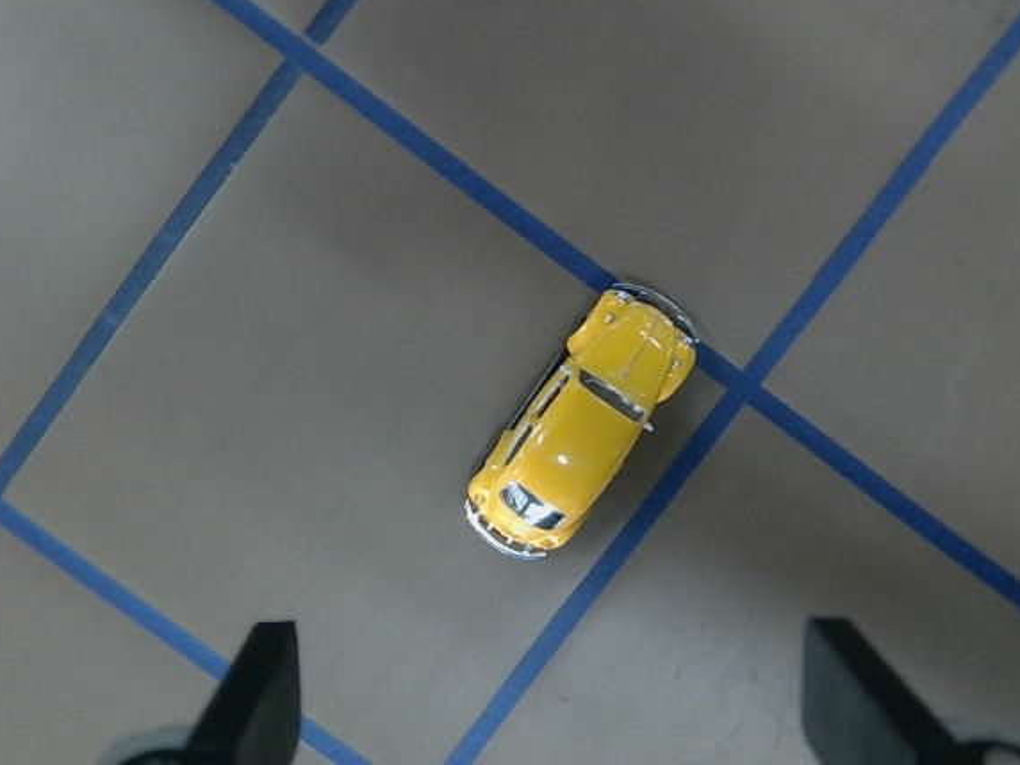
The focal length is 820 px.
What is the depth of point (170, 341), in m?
0.363
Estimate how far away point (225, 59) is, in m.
0.355
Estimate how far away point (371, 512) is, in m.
0.368
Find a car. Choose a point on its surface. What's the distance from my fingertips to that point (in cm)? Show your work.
Where the fingertips would meet: pixel (555, 636), depth ≈ 16.0 cm
Car: pixel (626, 359), depth ≈ 33.2 cm
Forward = object depth - fingertip depth = 33.2 - 16.0 = 17.2 cm
Right of the fingertips ≈ 4.1 cm
Down from the fingertips ≈ -4.9 cm
Total distance = √(forward² + right² + down²) = √(17.2² + 4.1² + (-4.9)²) = 18.3 cm
